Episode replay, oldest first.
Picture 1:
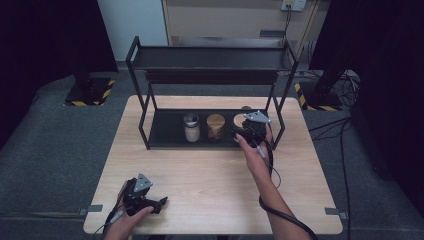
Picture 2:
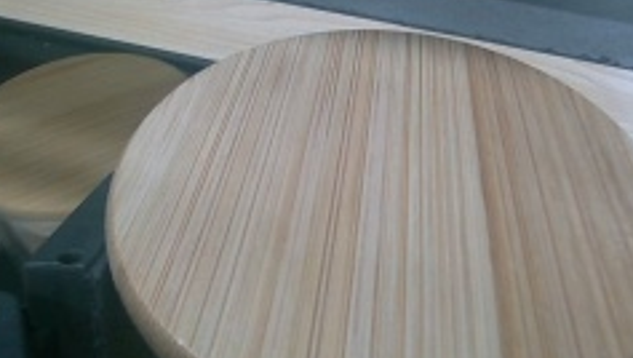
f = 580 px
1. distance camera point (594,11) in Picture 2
around 153.6 cm
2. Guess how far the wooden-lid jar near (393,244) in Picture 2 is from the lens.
around 6.7 cm
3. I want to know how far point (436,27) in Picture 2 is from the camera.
around 145.2 cm
